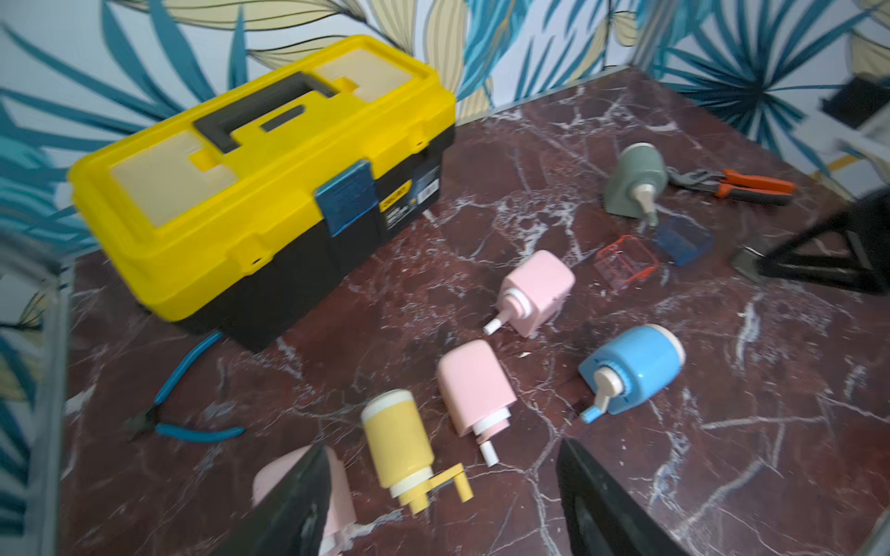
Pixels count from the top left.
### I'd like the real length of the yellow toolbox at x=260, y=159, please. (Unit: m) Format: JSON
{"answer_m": 0.347}

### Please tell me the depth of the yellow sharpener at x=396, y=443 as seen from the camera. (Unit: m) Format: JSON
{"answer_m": 0.251}

